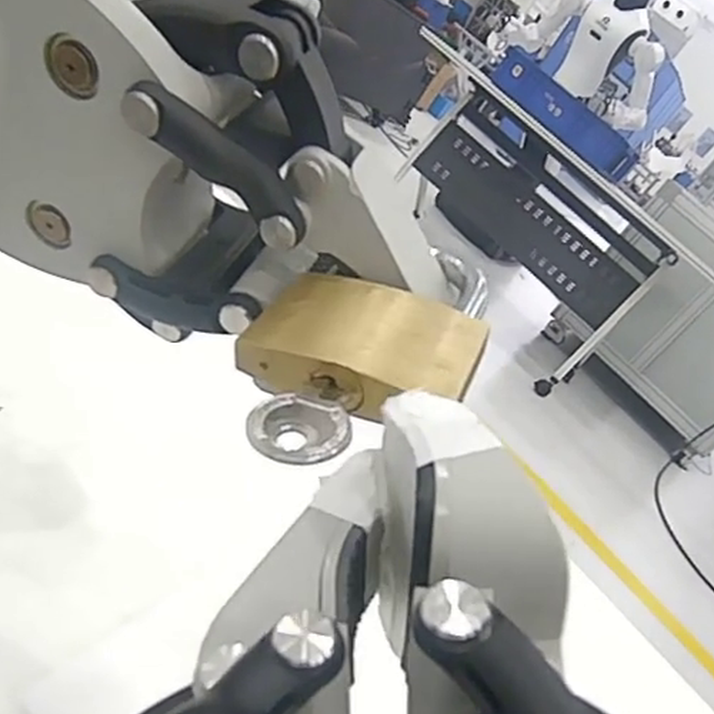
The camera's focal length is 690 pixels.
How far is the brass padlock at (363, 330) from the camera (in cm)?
18.0
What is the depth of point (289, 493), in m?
0.445
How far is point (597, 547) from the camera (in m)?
2.142
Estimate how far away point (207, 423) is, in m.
0.449
